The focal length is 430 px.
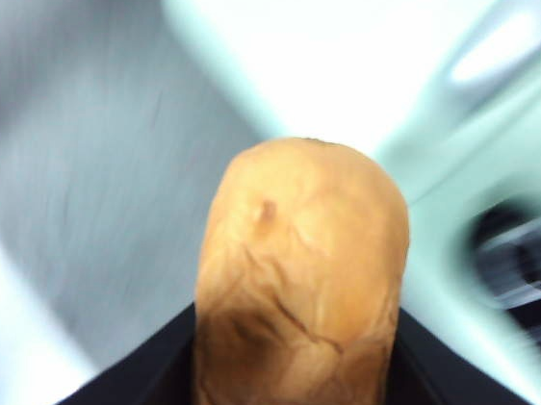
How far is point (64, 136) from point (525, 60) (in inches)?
11.36

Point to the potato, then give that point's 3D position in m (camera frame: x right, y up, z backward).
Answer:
[302,289], at (0.006, -0.017, -0.084)

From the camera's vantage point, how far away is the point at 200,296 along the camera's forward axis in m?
0.093

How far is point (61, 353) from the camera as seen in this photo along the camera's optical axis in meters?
0.315

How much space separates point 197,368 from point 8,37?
1.096 ft

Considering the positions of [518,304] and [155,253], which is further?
[155,253]

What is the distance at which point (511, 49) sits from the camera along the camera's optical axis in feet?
0.575

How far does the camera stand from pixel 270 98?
0.201 metres

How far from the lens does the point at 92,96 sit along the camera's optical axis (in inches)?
12.26

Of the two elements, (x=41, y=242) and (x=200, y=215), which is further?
(x=41, y=242)

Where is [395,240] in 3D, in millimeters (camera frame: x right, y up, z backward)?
(26, -8, -89)

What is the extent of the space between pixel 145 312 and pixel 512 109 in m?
0.251

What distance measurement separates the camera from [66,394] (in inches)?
12.35

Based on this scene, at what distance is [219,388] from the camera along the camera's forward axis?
0.087 m

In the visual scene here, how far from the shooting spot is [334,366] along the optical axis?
0.273 feet

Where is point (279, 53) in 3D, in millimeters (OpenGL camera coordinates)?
(4, 69, -200)

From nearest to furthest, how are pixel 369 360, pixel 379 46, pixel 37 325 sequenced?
pixel 369 360 < pixel 379 46 < pixel 37 325

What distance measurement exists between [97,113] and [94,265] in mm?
107
